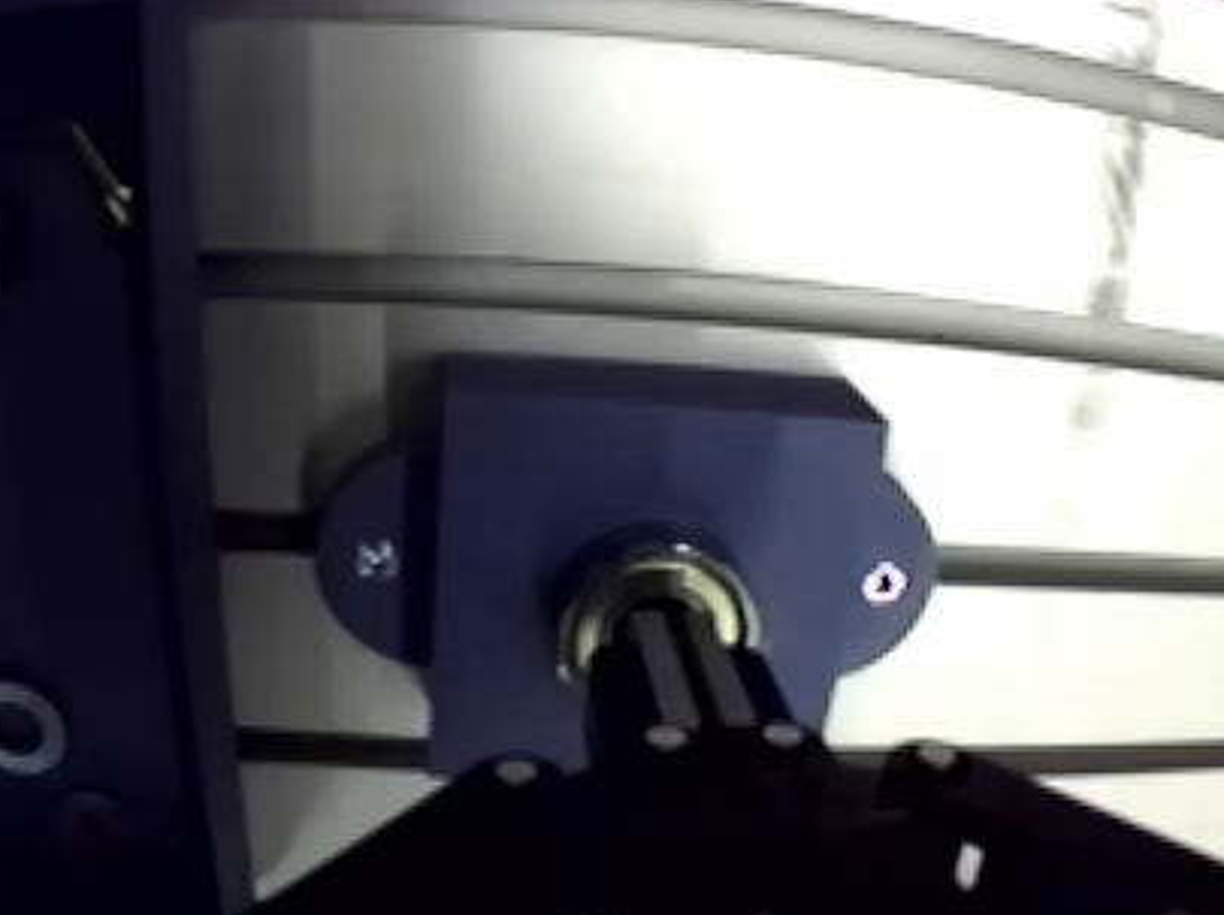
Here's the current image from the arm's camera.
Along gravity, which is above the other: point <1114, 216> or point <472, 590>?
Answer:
Point <472, 590>.
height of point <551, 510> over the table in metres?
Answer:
Approximately 0.025 metres.
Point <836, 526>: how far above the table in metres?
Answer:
Approximately 0.024 metres.
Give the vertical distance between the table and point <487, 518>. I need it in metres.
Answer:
Approximately 0.025 metres.
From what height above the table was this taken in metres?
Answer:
Approximately 0.199 metres.
